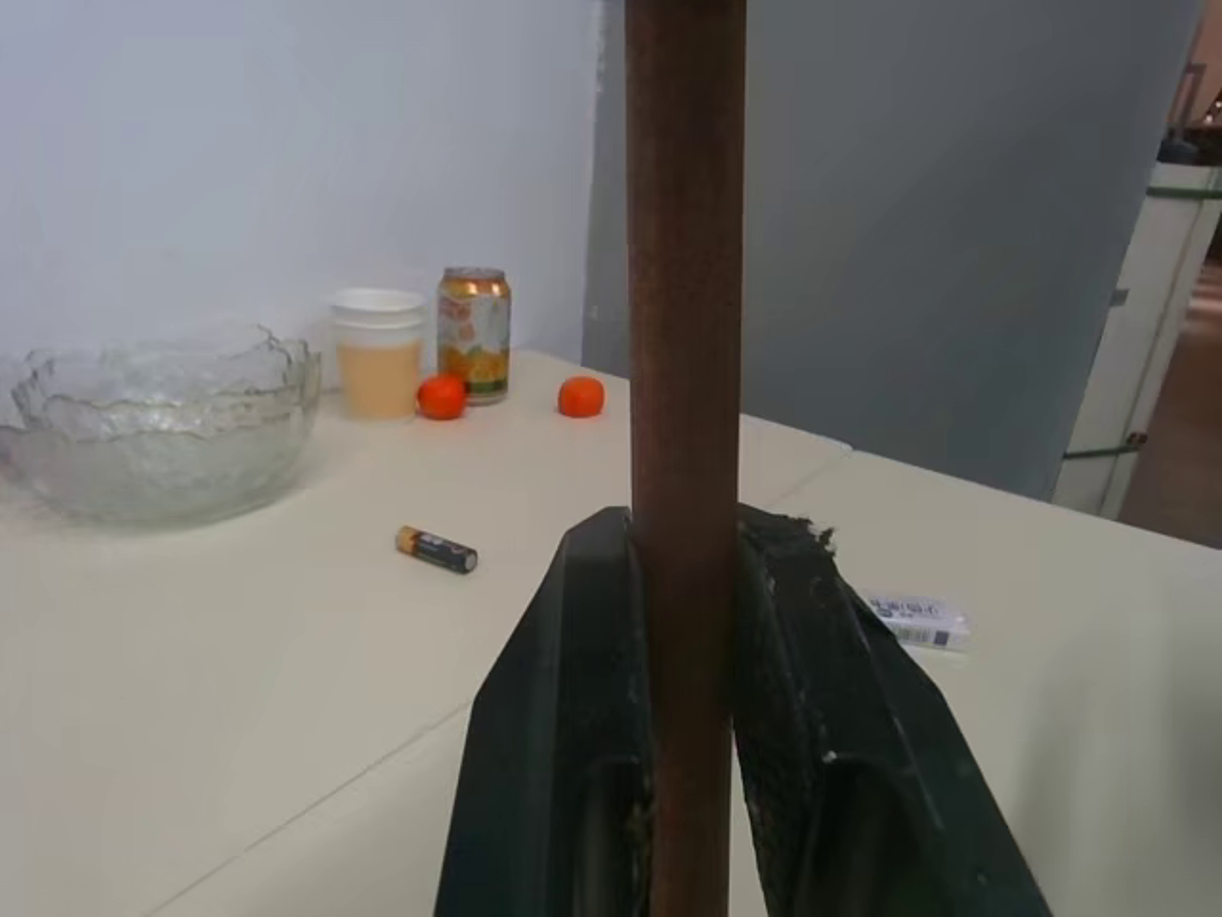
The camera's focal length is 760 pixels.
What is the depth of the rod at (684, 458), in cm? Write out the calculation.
Actual size ≈ 1.1 cm
Edge pixels: (631, 458), (737, 458)
Size in the image = 737 − 631 = 106 px
Distance from the camera = focal length × actual size / size in the image = 760 × 1.1 / 106 = 7.9 cm
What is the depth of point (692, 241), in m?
0.073
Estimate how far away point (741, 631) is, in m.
0.081
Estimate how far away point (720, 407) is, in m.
0.078
